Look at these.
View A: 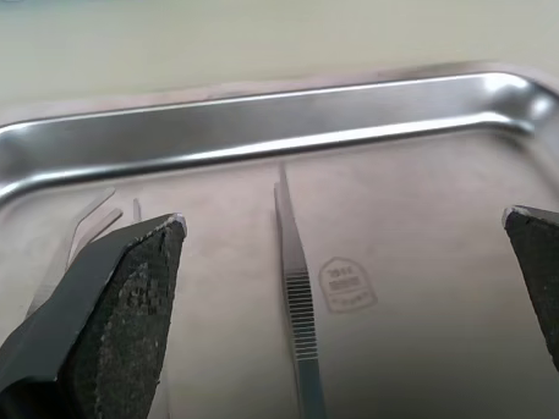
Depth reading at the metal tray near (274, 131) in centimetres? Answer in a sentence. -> The metal tray near (274, 131) sits about 20.5cm away.
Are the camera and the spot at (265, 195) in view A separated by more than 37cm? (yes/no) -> No
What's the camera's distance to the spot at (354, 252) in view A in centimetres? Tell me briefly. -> Maybe 18.0cm.
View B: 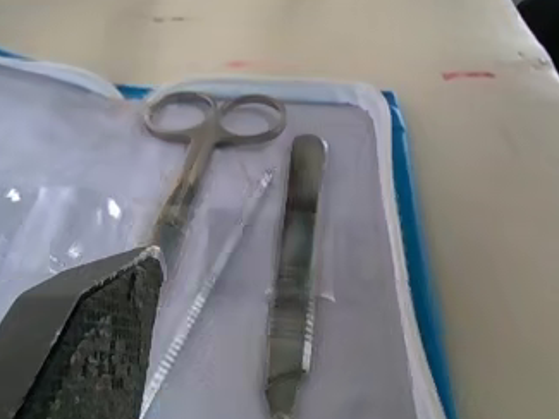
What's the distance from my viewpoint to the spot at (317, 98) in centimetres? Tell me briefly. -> Roughly 21.8cm from the viewpoint.
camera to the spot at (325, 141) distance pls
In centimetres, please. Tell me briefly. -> Looks like 20.0cm.
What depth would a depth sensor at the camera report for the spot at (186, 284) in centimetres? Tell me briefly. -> Roughly 15.7cm from the viewpoint.
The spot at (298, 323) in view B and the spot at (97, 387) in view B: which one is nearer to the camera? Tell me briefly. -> Closer: the spot at (97, 387) in view B
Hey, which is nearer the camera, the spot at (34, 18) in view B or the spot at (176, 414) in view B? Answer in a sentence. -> The spot at (176, 414) in view B sits closer.
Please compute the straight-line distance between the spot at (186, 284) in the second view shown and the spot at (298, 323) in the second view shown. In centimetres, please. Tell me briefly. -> About 2.8cm.
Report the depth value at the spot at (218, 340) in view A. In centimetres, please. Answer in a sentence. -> I'd estimate 15.6cm.
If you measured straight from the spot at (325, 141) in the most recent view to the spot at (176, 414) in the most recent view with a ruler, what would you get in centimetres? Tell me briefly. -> About 9.7cm.
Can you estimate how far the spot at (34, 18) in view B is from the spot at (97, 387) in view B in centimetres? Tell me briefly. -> roughly 23.6cm
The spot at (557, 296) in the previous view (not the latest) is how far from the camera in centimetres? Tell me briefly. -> 8.3cm, roughly.
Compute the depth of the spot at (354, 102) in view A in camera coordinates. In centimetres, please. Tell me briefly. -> 20.6cm, roughly.
